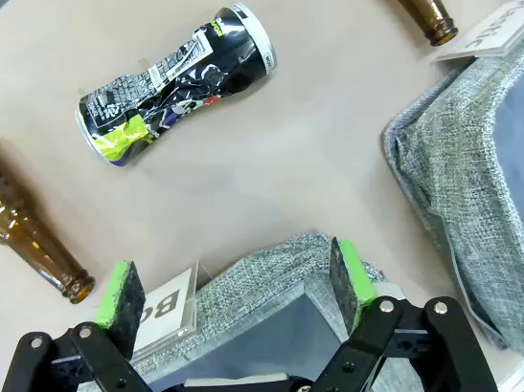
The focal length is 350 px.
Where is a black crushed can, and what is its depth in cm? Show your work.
Pixel: (175, 85)
Edge pixels: (87, 142), (264, 29)
Size in pixels = √((264 − 87)² + (142 − 29)²) = 210 px
Physical size ≈ 13.1 cm
Distance = focal length × physical size ÷ size in pixels = 350 × 13.1 ÷ 210 = 21.8 cm
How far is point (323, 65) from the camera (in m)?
0.244
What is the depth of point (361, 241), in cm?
22.9
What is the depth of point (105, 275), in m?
0.252
